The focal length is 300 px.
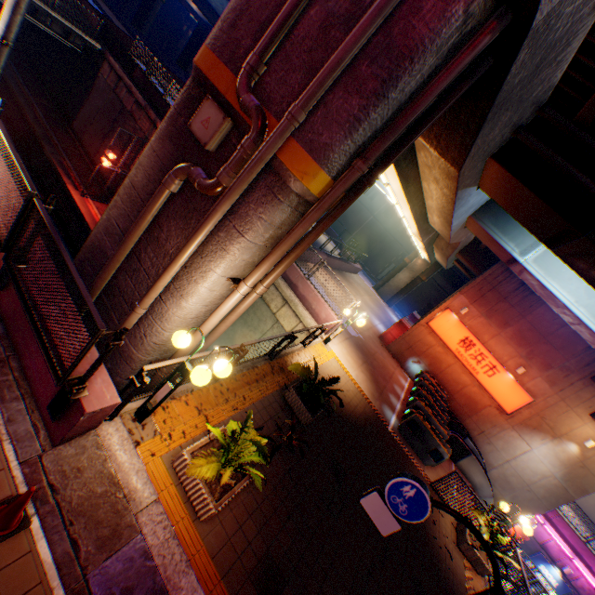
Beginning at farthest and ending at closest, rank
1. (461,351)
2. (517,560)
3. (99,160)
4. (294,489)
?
(99,160)
(461,351)
(517,560)
(294,489)

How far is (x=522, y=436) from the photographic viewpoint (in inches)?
672

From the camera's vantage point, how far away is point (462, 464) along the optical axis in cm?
1455

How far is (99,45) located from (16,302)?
25181mm

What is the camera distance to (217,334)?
6051 millimetres

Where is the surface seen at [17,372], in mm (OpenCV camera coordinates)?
(-4163, 1111, 4418)

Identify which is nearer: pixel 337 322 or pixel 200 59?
pixel 200 59

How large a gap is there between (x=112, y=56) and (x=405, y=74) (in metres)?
25.6

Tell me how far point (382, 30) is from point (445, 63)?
37.7 inches

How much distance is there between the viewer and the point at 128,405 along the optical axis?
523 cm

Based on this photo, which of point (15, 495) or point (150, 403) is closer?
point (15, 495)

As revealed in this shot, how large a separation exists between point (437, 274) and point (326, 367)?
35.2m

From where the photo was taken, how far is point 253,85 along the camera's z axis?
4281 millimetres

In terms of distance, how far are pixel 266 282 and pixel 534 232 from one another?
728 cm

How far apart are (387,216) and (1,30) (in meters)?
46.4

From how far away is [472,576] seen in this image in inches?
361

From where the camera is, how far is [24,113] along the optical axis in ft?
66.0

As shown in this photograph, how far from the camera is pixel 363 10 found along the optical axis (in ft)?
12.1

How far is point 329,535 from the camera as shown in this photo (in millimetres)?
6332

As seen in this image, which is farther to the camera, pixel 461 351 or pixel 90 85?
pixel 90 85

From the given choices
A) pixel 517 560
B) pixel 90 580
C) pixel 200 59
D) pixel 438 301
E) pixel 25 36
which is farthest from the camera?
pixel 438 301

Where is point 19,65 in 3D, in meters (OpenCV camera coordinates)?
(-21.98, -18.37, 23.56)

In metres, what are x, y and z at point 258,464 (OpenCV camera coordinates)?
(-0.81, 3.52, 6.27)
